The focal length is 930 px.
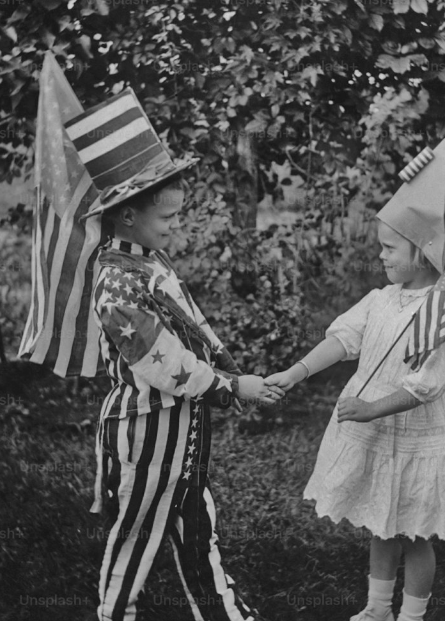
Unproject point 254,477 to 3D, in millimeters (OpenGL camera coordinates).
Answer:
(134, -693, -3855)

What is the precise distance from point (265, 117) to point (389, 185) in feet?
1.88

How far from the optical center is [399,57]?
12.1ft

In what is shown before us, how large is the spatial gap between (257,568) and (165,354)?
1054mm

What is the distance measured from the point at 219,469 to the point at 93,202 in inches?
47.5

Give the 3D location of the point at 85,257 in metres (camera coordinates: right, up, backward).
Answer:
(-0.54, 0.21, -3.67)

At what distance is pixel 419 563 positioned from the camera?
3.78 m

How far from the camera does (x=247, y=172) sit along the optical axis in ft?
12.3

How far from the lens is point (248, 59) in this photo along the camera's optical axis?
12.1 ft

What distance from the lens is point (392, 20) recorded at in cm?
368

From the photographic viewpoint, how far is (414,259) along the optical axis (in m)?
3.61

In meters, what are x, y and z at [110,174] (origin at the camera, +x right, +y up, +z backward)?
(-0.44, 0.53, -3.60)

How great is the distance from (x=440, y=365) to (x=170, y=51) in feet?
5.40

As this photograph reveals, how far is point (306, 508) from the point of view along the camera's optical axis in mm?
3864

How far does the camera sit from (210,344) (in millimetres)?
3680

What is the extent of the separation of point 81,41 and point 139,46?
0.77 ft

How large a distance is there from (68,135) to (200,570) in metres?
1.83

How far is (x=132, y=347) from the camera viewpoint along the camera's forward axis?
137 inches
